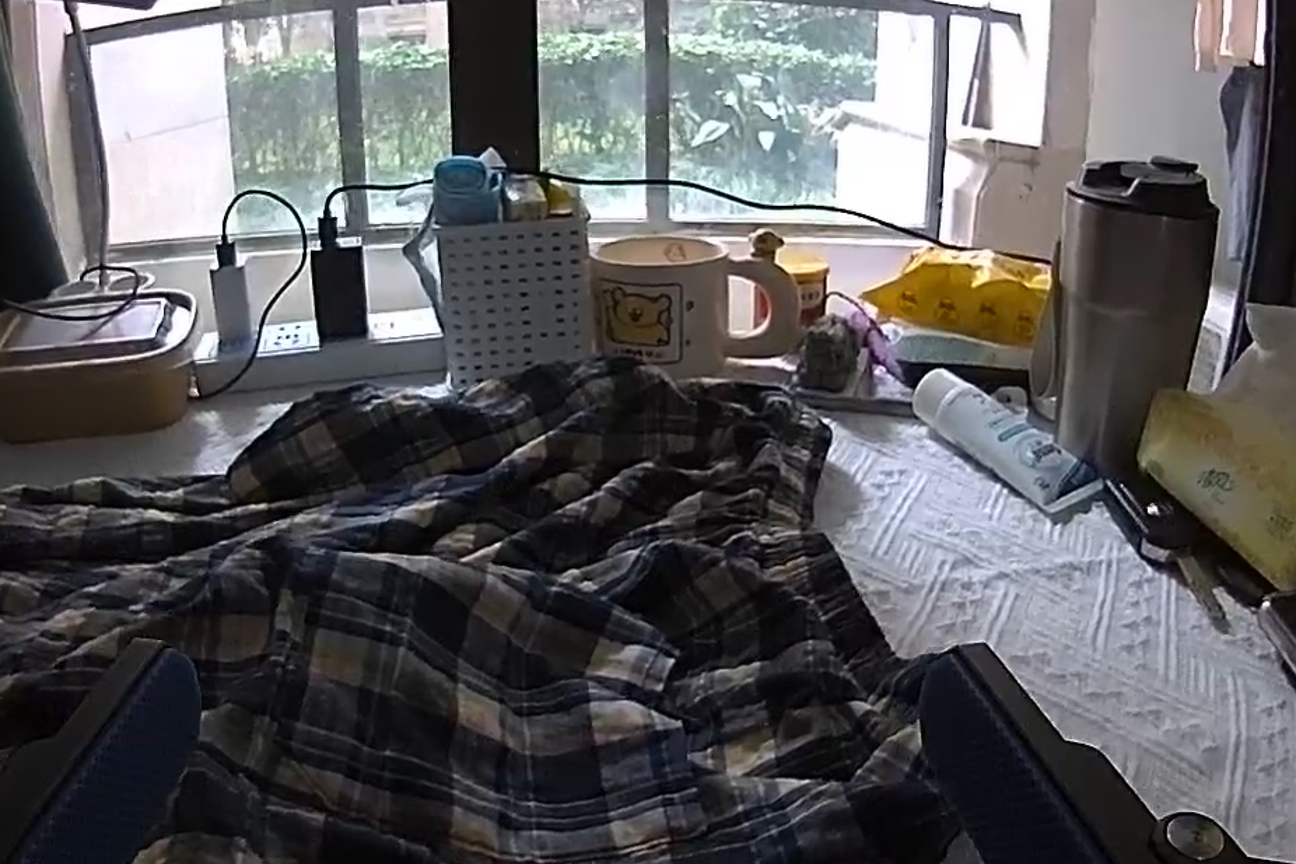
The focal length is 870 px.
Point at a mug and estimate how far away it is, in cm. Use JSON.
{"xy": [658, 287], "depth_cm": 54.9}
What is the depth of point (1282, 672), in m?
0.243
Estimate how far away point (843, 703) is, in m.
0.239
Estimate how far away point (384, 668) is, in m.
0.233
